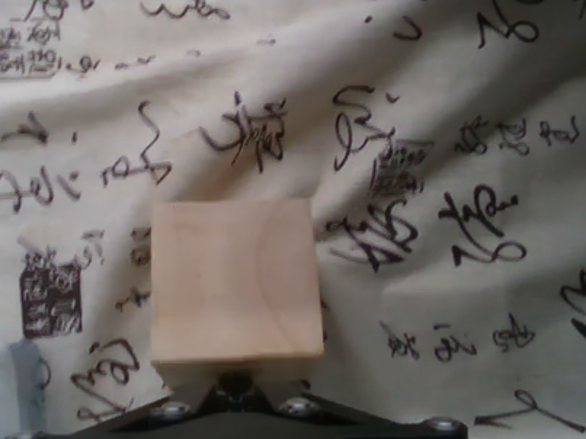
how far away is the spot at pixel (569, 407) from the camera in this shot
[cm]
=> 31.5 centimeters
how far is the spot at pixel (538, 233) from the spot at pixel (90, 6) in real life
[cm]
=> 23.5 centimeters
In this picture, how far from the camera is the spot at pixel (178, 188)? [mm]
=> 294 millimeters
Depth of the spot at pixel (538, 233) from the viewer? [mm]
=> 319 millimeters
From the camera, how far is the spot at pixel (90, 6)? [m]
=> 0.300 meters
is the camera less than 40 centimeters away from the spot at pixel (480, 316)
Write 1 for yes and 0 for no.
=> 1
